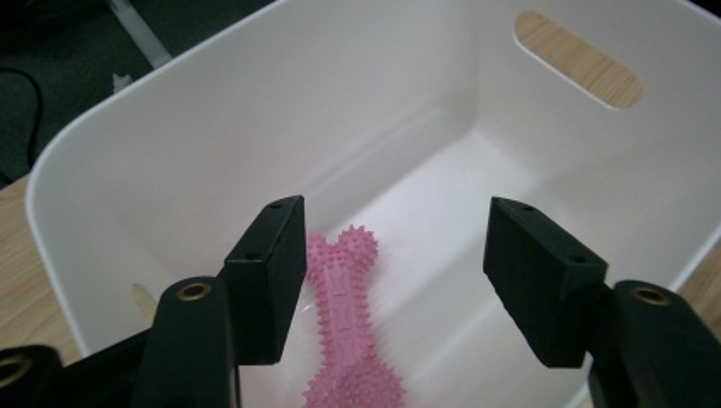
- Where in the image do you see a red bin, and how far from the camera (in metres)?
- not visible
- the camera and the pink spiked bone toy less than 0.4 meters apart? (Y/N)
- Y
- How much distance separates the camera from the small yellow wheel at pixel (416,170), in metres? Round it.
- not in frame
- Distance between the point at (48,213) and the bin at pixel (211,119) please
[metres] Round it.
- around 0.08 meters
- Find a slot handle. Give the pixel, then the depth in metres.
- (580,58), 0.34 meters
